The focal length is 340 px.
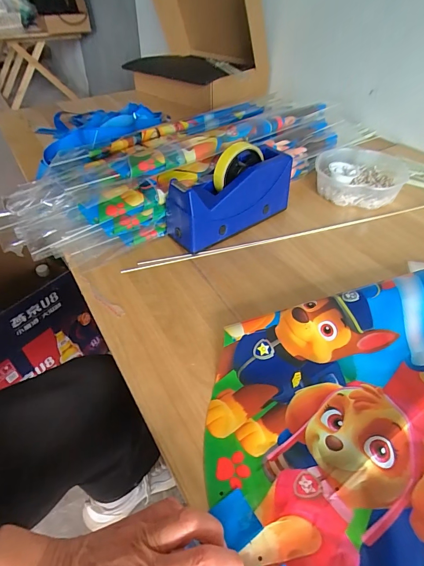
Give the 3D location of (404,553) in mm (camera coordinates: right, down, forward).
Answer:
(138, 194, 242)

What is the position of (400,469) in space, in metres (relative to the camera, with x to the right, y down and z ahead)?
(0.159, 0.157, 0.284)

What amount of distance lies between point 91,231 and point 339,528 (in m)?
0.433

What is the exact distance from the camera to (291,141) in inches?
24.23

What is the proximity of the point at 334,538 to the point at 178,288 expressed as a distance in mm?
300

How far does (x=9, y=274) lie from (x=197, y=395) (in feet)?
2.643

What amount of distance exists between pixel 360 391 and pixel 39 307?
651 mm

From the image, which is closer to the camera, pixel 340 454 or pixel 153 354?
pixel 340 454

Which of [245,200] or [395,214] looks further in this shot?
[395,214]

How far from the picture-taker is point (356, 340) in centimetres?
37.9

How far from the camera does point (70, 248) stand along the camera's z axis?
491mm

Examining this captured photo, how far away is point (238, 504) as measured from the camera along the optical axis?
0.878 feet

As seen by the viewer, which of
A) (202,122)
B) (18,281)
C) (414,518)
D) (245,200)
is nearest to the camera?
(414,518)

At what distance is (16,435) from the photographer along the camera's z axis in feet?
1.059

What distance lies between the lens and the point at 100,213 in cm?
46.6

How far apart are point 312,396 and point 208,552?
170 millimetres

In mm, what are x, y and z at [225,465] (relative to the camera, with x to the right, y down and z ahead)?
(11, 156, 288)

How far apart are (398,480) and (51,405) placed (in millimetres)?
320

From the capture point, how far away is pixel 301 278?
1.509ft

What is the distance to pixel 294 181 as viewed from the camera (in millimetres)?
671

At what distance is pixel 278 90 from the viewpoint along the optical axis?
3.018ft

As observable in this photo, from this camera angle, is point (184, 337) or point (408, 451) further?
point (184, 337)

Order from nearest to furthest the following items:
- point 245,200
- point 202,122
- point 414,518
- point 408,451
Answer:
point 414,518 → point 408,451 → point 245,200 → point 202,122
